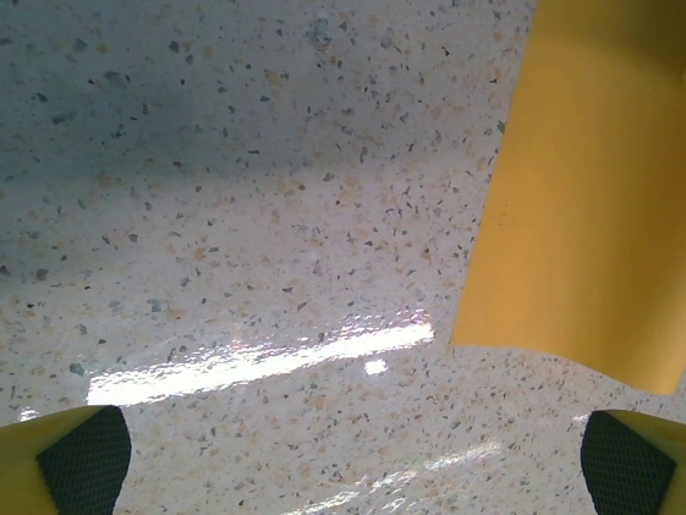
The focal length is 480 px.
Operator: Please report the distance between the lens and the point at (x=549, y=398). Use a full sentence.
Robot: The z-distance from the camera to the point at (x=549, y=398) is 0.217 metres.
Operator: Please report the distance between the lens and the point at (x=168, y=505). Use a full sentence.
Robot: The z-distance from the camera to the point at (x=168, y=505) is 0.156 metres.
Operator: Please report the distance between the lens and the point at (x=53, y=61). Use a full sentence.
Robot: The z-distance from the camera to the point at (x=53, y=61) is 0.113 metres.
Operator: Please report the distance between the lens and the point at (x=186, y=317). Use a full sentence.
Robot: The z-distance from the camera to the point at (x=186, y=317) is 0.142 metres.
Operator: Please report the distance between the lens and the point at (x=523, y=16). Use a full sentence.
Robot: The z-distance from the camera to the point at (x=523, y=16) is 0.160 metres.
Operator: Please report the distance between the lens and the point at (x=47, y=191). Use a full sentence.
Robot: The z-distance from the camera to the point at (x=47, y=191) is 0.120 metres.
